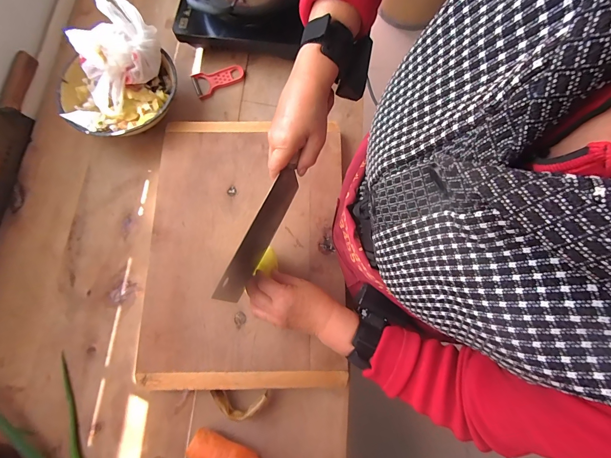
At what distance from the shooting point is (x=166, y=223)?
1.663 feet

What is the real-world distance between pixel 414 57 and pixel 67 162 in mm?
609

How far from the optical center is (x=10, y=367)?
1.598 ft

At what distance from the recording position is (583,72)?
118mm

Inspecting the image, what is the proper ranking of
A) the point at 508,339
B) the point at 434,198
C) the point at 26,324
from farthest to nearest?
1. the point at 26,324
2. the point at 434,198
3. the point at 508,339

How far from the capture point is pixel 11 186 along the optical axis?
549 mm

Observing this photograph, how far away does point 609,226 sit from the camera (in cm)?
11.0

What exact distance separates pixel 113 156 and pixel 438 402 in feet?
2.083

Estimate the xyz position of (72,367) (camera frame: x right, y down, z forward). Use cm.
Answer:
(-36.7, 21.8, 48.7)

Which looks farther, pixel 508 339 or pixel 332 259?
pixel 332 259

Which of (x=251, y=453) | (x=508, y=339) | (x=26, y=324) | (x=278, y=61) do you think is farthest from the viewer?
(x=278, y=61)

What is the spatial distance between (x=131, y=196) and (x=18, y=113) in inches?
9.90

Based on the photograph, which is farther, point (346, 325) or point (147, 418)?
point (147, 418)

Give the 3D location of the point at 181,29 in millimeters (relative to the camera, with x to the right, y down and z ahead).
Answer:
(-227, -366, 566)

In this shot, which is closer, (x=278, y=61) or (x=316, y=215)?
(x=316, y=215)

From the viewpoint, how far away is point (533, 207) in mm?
125

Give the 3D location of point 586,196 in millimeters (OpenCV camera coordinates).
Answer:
(104, -12, 114)

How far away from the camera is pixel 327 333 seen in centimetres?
38.6

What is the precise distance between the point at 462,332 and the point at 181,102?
60.2 centimetres

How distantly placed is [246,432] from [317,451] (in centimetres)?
11.1

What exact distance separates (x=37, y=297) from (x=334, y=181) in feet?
1.718

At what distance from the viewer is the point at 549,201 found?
122mm

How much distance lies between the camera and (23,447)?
46.3cm
